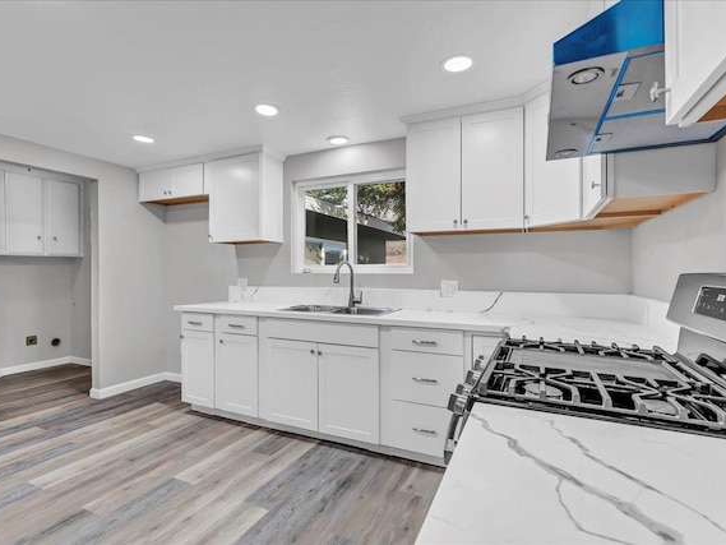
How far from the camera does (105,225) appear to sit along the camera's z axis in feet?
12.0

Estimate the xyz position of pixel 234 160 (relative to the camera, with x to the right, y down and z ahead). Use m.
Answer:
(-1.15, -1.00, 3.43)

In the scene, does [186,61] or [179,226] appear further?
[179,226]

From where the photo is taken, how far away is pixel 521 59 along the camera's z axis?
2.01 m

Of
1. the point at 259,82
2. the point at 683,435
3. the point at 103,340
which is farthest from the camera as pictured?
the point at 103,340

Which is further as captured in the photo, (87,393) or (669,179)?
(87,393)

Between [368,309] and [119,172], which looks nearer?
[368,309]

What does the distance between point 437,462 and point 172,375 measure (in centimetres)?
309

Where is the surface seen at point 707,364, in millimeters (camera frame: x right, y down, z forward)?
(963, 258, 1124)

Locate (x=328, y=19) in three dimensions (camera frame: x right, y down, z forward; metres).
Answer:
(-0.15, -1.10, 1.69)

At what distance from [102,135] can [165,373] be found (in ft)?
8.18

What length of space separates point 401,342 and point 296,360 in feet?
2.63

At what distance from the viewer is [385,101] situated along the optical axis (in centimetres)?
248

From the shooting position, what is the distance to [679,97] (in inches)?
29.1

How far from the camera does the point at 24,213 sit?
13.2 ft

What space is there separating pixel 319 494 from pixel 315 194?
8.10 feet

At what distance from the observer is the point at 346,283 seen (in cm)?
334

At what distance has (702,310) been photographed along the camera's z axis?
1.22 m

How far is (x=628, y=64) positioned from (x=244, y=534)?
218 centimetres

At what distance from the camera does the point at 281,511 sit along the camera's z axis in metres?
1.93

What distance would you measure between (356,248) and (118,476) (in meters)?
2.29

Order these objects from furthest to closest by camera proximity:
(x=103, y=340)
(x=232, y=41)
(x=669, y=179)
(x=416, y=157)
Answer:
(x=103, y=340), (x=416, y=157), (x=232, y=41), (x=669, y=179)

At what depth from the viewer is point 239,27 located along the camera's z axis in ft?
5.64
